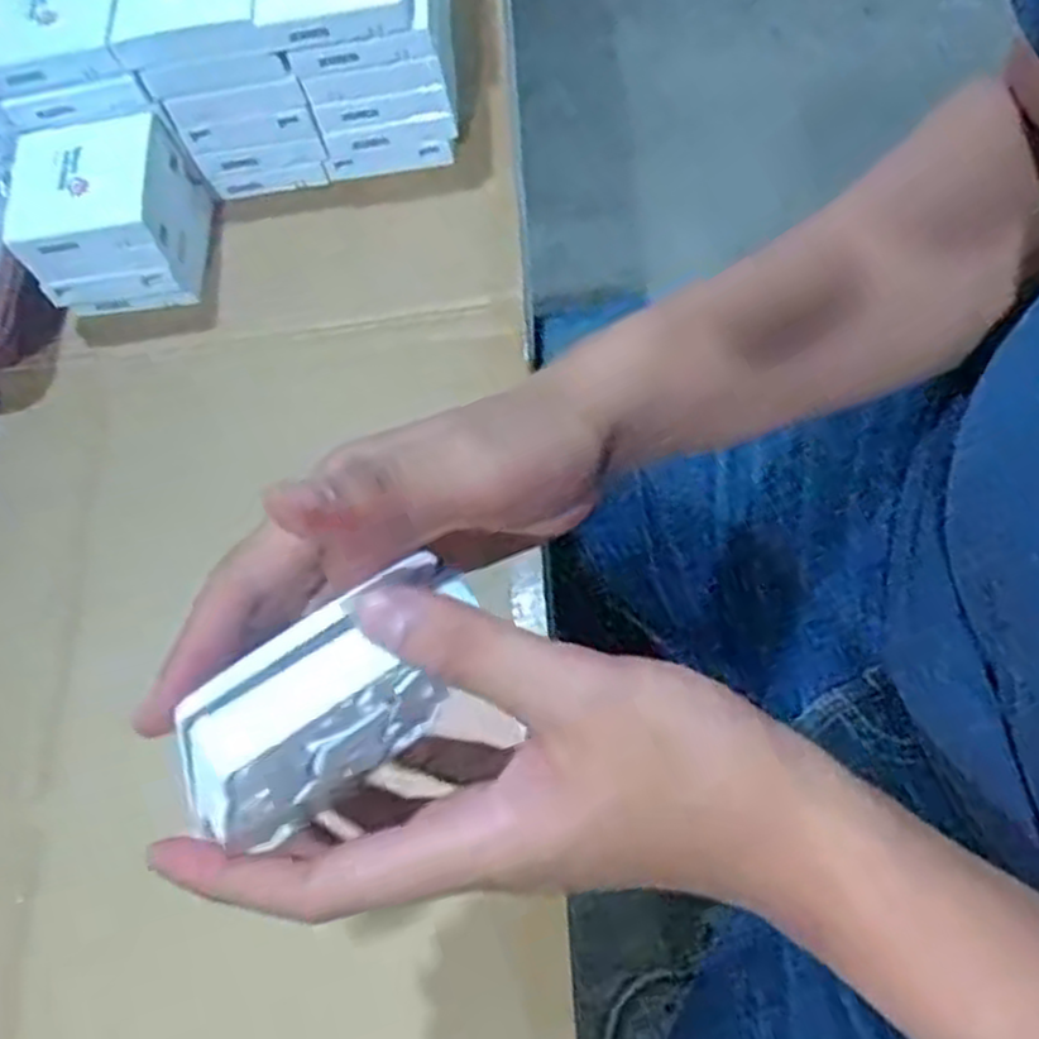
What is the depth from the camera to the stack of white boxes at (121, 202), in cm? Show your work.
Edges: (4, 214), (213, 214)
Physical size across the view: about 13.0 cm
Size in pixels = 213 - 4 = 209 px
Focal length: about 980 px
Depth = focal length * physical size / size in pixels = 980 * 13.0 / 209 = 61.0 cm
